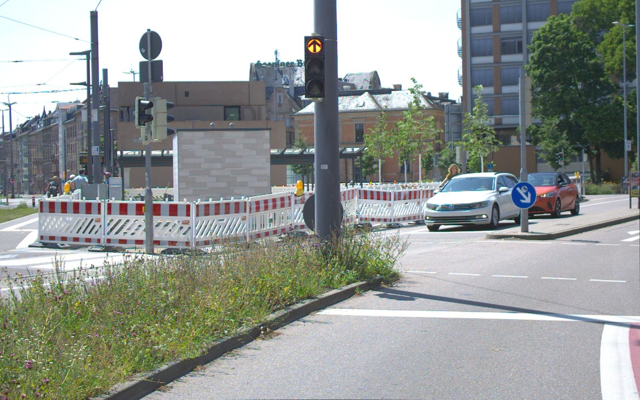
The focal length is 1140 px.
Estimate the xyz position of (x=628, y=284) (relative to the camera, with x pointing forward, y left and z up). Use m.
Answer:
(15.63, -4.25, -1.20)

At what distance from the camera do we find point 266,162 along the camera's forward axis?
110 feet

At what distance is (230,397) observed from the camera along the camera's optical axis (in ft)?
25.7

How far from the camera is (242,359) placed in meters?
9.46

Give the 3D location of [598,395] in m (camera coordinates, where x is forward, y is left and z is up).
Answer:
(8.01, -1.97, -1.39)

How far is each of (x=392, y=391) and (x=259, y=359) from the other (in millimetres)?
1668

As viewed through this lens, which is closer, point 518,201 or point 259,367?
point 259,367

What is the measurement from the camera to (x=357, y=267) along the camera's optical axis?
14.9 metres

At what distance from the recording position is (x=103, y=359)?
7.34 meters

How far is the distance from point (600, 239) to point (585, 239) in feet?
1.07

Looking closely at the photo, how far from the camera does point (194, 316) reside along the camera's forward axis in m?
9.81

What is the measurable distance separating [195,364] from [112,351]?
63cm

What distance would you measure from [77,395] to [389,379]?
9.18ft

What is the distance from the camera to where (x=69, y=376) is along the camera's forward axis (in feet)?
24.6

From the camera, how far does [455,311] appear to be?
496 inches

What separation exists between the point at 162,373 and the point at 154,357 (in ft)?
0.82

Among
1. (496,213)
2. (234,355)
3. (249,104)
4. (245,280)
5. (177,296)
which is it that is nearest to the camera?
(234,355)

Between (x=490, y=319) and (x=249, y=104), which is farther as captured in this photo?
(x=249, y=104)

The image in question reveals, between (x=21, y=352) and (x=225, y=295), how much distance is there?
2.95 m

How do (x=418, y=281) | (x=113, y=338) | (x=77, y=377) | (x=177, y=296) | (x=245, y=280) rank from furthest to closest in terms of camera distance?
1. (x=418, y=281)
2. (x=245, y=280)
3. (x=177, y=296)
4. (x=113, y=338)
5. (x=77, y=377)

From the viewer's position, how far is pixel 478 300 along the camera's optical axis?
13593mm

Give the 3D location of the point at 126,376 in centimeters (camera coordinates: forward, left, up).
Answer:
(771, 129, -121)

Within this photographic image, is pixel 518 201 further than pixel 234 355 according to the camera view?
Yes
